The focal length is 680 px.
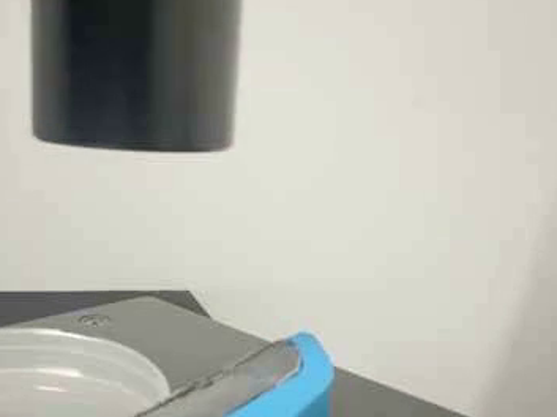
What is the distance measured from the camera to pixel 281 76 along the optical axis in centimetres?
65.5

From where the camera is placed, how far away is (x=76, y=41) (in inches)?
4.87

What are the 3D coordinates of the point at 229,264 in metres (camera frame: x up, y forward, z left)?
(-0.057, 0.693, 0.050)

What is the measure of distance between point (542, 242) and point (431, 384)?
0.477ft

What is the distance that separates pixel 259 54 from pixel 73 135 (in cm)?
55.4

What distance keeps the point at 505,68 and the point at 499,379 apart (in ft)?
0.757

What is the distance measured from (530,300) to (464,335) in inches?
2.58

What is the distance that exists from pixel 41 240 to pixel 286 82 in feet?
1.177

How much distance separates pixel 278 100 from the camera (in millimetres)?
659

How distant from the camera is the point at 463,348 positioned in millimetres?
540

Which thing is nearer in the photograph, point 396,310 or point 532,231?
point 532,231

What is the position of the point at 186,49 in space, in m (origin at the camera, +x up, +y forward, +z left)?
(0.029, 0.129, 0.017)

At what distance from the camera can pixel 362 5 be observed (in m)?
0.609

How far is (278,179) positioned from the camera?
25.96 inches

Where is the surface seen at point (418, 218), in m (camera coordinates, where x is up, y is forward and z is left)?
(-0.009, 0.575, -0.114)

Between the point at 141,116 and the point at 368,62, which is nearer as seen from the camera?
the point at 141,116

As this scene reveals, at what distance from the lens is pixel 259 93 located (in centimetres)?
66.8

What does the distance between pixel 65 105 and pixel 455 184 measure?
46.5 cm

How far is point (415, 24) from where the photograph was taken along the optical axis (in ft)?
1.927

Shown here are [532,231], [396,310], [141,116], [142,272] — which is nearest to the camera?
[141,116]

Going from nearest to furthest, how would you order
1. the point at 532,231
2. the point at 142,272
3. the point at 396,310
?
the point at 532,231 < the point at 396,310 < the point at 142,272

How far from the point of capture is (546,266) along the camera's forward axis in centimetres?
49.0
